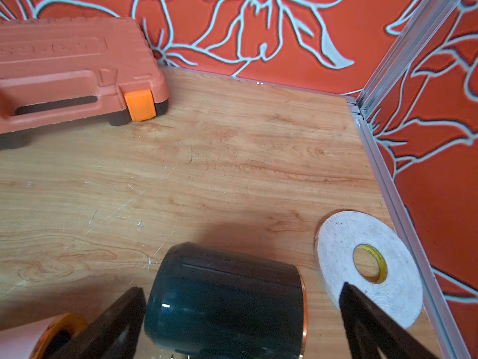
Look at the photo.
How far away along the pointing direction is the tape roll at (365, 264) from the gripper fingertips (cm)?
11.9 cm.
What planar move lines the claw up with the black hair dryer at (225, 302), no forward motion (cm)?
1.3 cm to the left and 4.7 cm down.
camera to the black hair dryer at (225, 302) distance pls
(Unit: cm)
14.3 cm.
How far to the side of the end effector does the tape roll at (365, 264) lie (cm)?
14.6 cm to the right.
